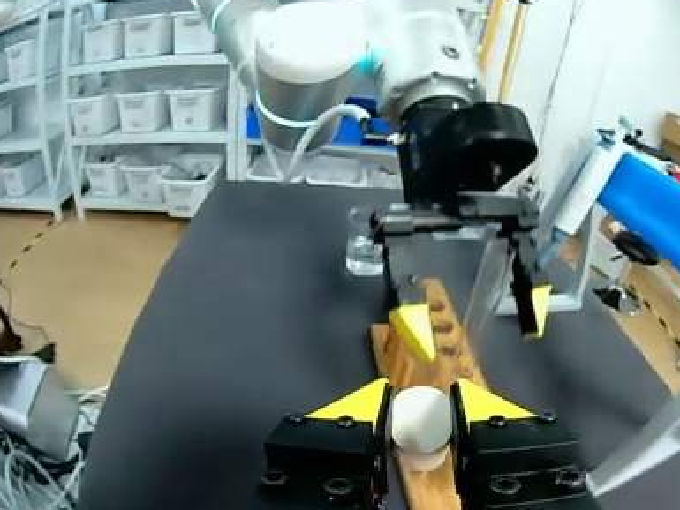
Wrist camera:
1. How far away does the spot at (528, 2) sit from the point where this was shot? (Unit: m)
It's roughly 1.48m from the lens.
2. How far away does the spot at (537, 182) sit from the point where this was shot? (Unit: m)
It's roughly 2.48m from the lens.
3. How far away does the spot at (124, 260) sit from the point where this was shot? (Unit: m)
It's roughly 1.76m from the lens.
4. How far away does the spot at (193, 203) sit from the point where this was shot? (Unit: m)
It's roughly 1.91m from the lens.
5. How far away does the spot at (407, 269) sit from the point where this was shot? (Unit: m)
It's roughly 0.24m from the lens.
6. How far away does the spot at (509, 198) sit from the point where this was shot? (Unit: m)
It's roughly 0.27m from the lens.
